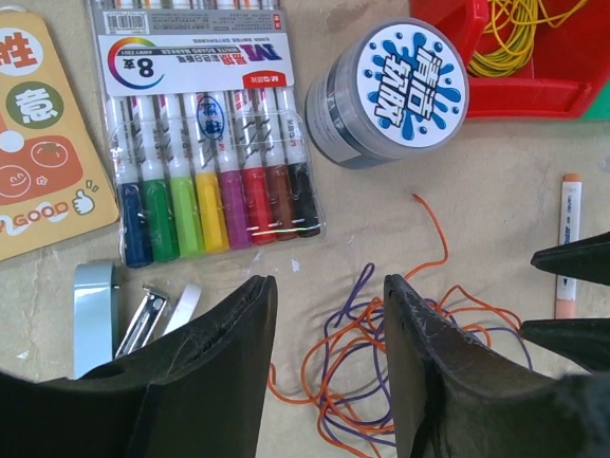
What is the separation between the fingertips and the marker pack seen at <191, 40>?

That's about 15.5 cm.

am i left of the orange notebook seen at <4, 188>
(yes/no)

No

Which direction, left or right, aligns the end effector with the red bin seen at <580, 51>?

Going by the photo, right.

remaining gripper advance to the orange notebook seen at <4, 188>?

That'd be 5.9 cm.

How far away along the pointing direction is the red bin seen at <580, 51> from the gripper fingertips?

It's 18.9 cm.

